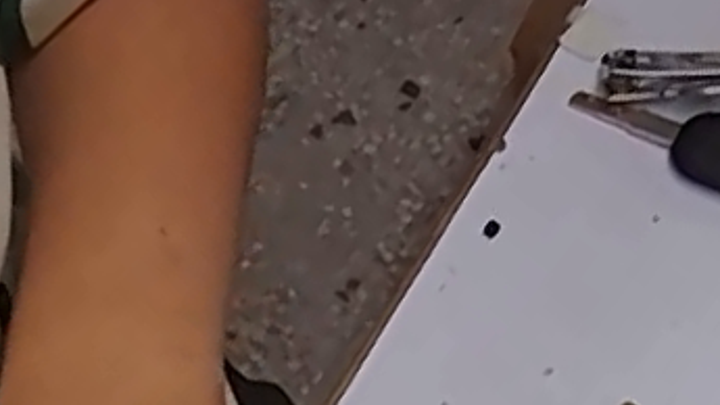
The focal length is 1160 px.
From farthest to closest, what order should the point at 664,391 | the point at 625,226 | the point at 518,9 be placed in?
the point at 518,9 → the point at 625,226 → the point at 664,391

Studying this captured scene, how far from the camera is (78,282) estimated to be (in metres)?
0.299

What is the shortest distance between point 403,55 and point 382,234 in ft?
0.855

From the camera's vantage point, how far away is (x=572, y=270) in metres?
0.340

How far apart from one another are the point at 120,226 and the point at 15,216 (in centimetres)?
2.6

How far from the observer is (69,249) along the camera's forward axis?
0.306 m

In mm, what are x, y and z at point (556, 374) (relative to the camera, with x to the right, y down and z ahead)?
(54, 48, 320)

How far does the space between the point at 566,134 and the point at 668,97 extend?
35 millimetres

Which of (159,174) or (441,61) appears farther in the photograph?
(441,61)

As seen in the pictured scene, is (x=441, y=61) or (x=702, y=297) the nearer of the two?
(x=702, y=297)

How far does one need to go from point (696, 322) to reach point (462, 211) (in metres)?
0.078

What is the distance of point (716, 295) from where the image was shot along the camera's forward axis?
1.082 ft

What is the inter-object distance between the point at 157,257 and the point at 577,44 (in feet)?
0.541

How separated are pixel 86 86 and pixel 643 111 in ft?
0.562

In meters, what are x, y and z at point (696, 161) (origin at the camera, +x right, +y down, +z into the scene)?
(0.105, -0.012, 0.354)

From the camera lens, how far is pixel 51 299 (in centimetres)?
29.8

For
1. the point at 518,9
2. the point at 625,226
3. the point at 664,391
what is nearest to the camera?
the point at 664,391

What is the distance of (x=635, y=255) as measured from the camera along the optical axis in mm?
343

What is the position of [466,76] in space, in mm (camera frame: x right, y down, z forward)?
(133, -158, 1441)

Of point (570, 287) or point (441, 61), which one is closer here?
point (570, 287)

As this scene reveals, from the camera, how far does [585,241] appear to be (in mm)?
346

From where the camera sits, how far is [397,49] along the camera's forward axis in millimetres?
1439

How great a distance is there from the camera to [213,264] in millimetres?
324
